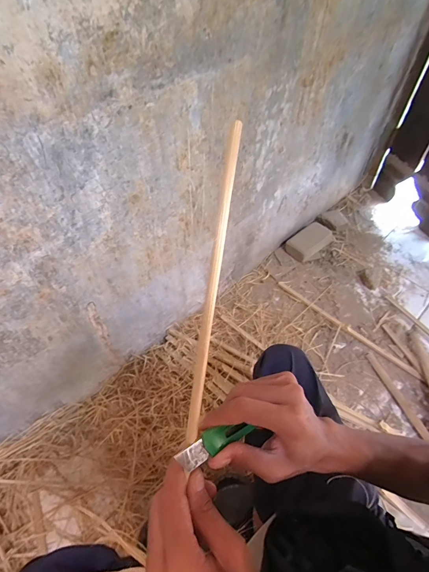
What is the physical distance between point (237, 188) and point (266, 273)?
479 mm

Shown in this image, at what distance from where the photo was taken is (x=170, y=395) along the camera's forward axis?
96.8 centimetres

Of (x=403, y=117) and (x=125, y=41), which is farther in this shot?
(x=403, y=117)

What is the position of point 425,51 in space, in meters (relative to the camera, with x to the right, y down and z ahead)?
(0.857, -0.952, 1.254)

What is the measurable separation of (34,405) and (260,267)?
2.982 ft

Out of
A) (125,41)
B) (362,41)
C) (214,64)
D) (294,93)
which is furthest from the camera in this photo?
(362,41)

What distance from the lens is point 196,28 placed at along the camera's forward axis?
0.540 m

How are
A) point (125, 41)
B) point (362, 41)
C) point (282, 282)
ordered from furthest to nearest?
point (282, 282) → point (362, 41) → point (125, 41)

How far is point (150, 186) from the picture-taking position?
675 mm

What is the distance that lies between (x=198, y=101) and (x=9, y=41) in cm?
34.1

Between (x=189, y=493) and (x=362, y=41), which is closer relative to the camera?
(x=189, y=493)

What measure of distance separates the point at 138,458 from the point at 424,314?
43.63 inches

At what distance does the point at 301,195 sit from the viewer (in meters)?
1.219

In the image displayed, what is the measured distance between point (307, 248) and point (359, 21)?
740 mm

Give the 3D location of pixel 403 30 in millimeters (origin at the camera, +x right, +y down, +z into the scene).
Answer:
(664, -895, 1082)

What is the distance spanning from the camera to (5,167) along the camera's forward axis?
1.514ft

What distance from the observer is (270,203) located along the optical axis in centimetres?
108.3

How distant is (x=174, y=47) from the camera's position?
533mm

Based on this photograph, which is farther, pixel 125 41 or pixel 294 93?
pixel 294 93

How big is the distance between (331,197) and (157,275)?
988mm

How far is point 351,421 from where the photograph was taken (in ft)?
3.017

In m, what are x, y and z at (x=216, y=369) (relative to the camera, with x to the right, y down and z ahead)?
(0.007, 0.269, 1.007)

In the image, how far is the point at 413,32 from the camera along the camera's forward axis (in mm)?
1136
